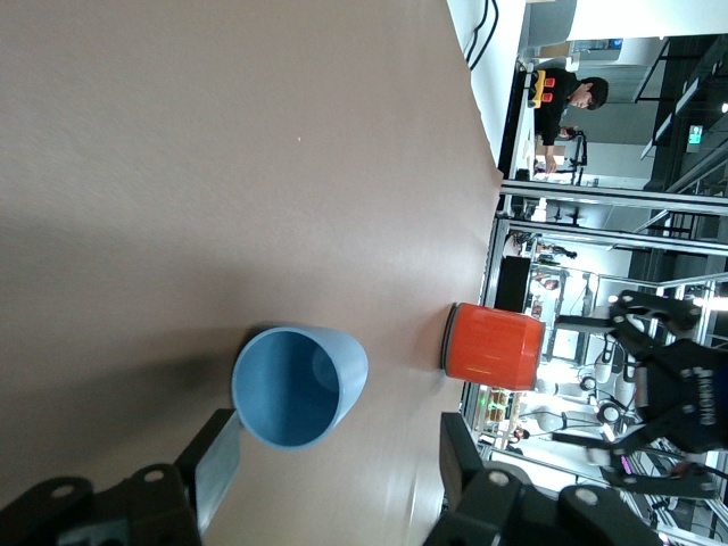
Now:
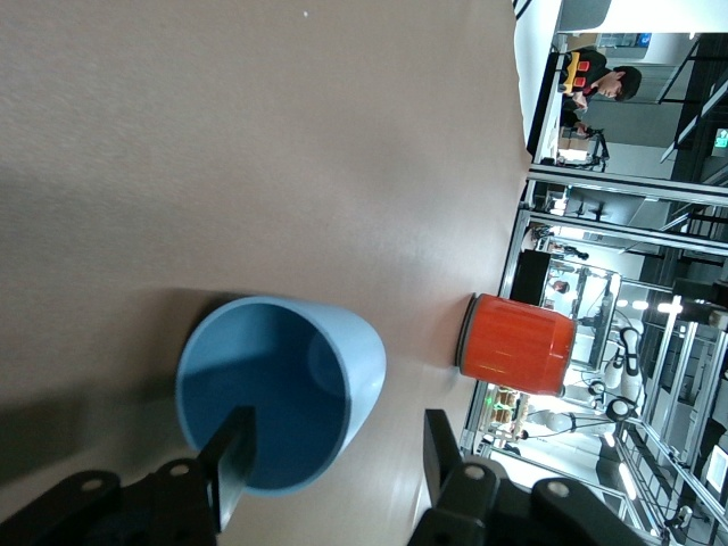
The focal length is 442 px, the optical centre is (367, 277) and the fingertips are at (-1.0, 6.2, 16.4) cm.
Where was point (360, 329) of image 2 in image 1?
[347, 343]
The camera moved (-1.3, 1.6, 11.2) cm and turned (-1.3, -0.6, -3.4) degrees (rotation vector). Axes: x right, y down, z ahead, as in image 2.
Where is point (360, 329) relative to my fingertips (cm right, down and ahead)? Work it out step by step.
Match in image 1: (347, 343)
Lens distortion: small, but the shift is too small to rely on once the turn is undone
Depth ≈ 22.5 cm
Right of the camera = (x - centre x) × depth / focal length = (360 - 367) × 22.5 / 442 = -0.4 cm
Down from the camera = (y - centre y) × depth / focal length = (329 - 277) × 22.5 / 442 = 2.6 cm
From the fingertips = (right, down, depth) - fingertips = (-0.4, 2.6, 22.5) - (-1.0, 6.2, 16.4) = (0.6, -3.6, 6.1) cm
Between the fingers? no
